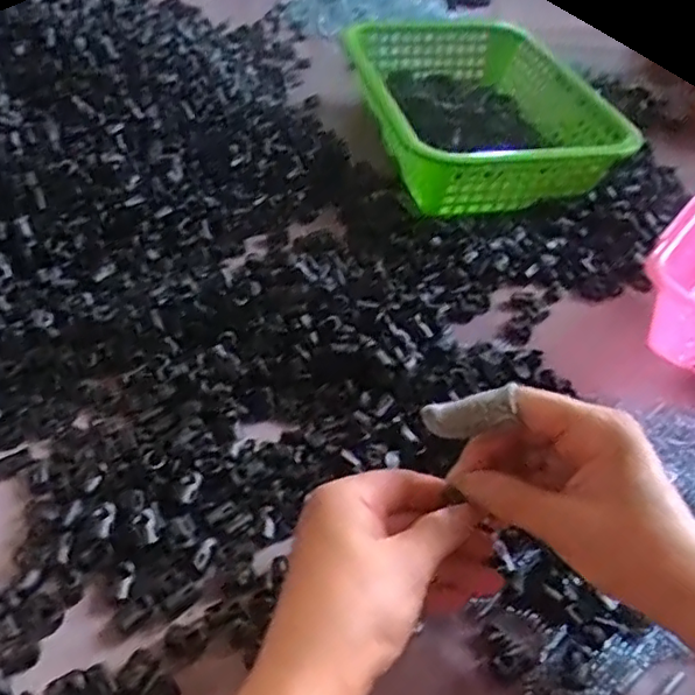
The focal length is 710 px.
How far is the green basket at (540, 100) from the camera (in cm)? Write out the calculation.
Endpoints: (379, 129), (639, 131)
Real size ≈ 28.2 cm
Size in the image = sqrt((639 - 379)^2 + (131 - 129)^2) = 260 px
Distance = focal length * real size / size in the image = 710 * 28.2 / 260 = 77.0 cm
